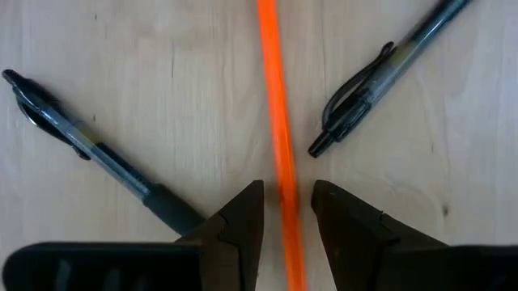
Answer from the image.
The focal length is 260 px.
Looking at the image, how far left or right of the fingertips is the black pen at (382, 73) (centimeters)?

3.4 right

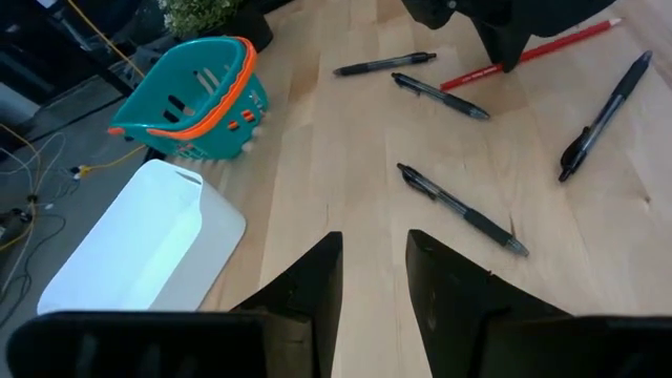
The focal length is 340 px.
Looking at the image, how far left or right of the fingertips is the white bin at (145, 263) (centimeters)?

26.2 left

